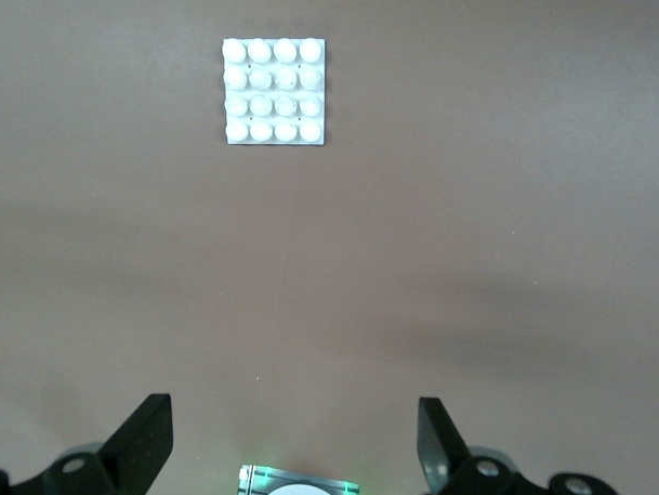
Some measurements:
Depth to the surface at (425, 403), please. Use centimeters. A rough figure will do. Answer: Depth: 15 cm.
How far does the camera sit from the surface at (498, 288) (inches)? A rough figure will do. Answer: It's roughly 23 in from the lens.
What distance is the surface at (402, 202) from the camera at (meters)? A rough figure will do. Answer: Around 0.56 m.
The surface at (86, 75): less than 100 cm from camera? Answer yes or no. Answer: yes
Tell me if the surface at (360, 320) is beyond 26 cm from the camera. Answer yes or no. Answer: yes
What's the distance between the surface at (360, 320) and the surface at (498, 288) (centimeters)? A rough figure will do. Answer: Close to 20 cm.
